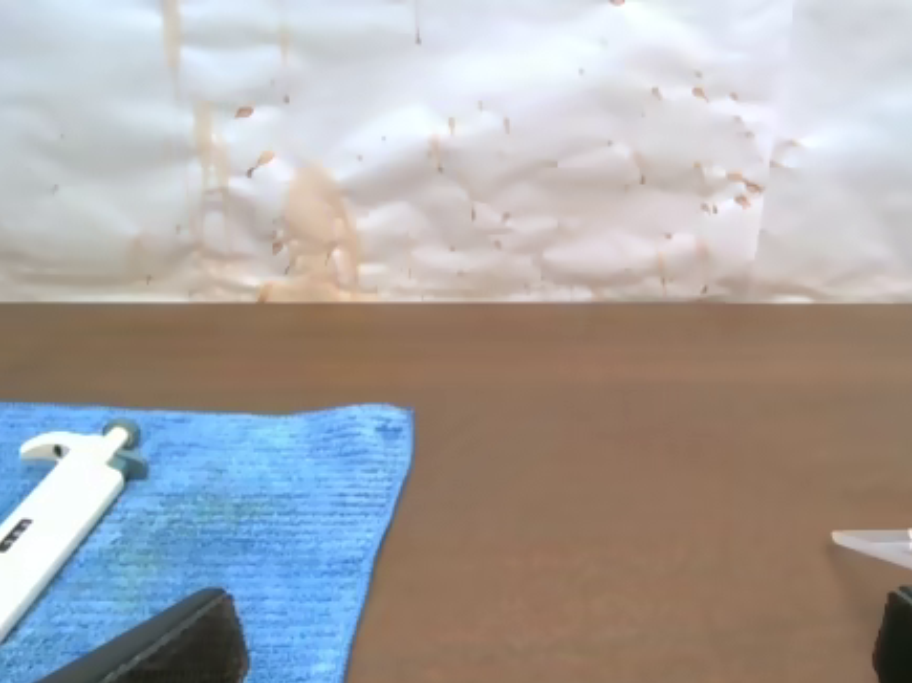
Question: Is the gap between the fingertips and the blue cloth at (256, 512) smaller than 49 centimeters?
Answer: Yep

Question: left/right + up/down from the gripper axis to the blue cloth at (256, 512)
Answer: Left: 17.0 centimeters / down: 15.5 centimeters

